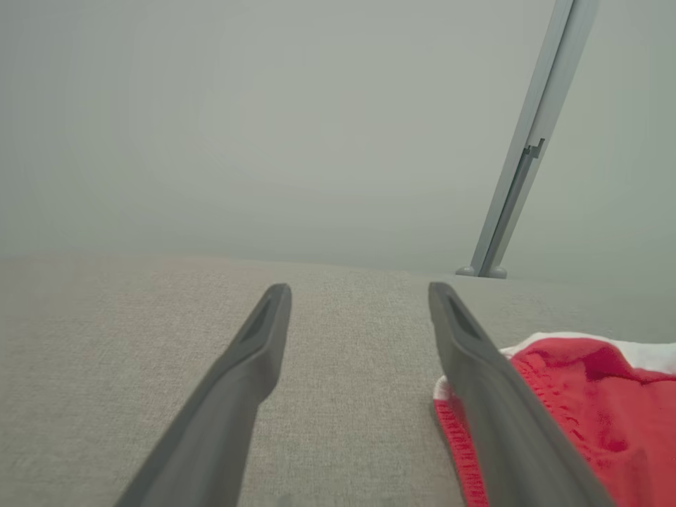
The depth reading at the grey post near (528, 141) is 60.1cm.
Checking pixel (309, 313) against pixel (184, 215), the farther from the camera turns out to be pixel (184, 215).
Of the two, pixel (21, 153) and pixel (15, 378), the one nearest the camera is pixel (15, 378).
